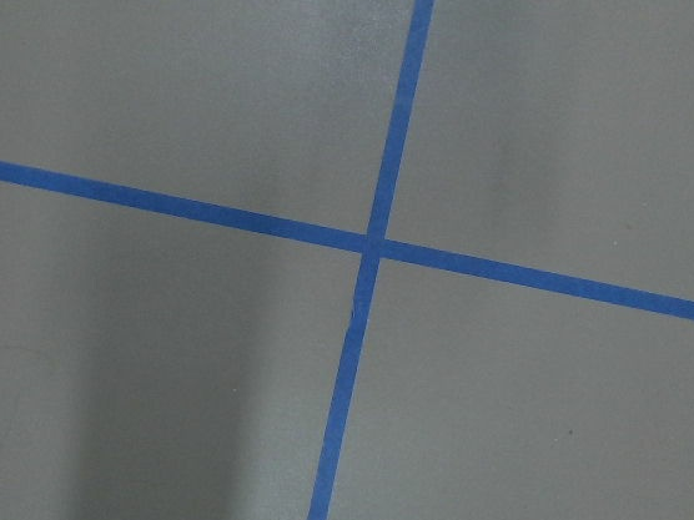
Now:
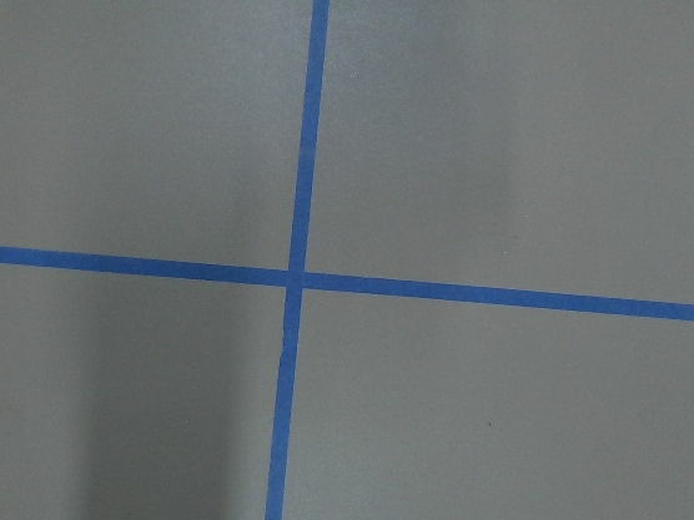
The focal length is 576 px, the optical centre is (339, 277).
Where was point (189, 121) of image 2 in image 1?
[272, 51]
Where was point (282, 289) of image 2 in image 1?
[358, 256]
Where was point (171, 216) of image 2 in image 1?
[241, 158]
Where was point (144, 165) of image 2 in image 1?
[216, 96]
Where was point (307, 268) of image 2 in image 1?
[388, 235]
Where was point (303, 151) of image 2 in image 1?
[399, 101]
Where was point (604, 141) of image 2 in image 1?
out of view
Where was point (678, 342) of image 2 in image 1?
out of view
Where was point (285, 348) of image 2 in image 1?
[353, 322]
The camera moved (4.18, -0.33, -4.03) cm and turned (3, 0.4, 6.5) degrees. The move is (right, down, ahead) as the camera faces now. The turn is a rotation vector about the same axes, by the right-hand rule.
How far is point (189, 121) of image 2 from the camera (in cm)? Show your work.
Match in image 1: (272, 51)
Lens distortion: small
Corrected for the turn = (272, 51) rotated by (-3, -0.4, -6.5) degrees = (246, 94)
Disparity in x = 246 - 189 = 57 px
Pixels from centre = 246 - 339 = -93 px
Depth = (focal length * move right - pixels from centre * move ahead) / disparity = (576 * 4.18 - (-93) * (-4.03)) / 57 = (2407.68 - 374.79) / 57 = 2032.89 / 57 = 35.7 cm
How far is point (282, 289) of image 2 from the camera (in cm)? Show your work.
Match in image 1: (358, 256)
Lens distortion: small
Corrected for the turn = (358, 256) rotated by (-3, -0.4, -6.5) degrees = (353, 284)
Disparity in x = 353 - 282 = 71 px
Pixels from centre = 353 - 339 = 14 px
Depth = (focal length * move right - pixels from centre * move ahead) / disparity = (576 * 4.18 - 14 * (-4.03)) / 71 = (2407.68 - (-56.42)) / 71 = 2464.1 / 71 = 34.7 cm
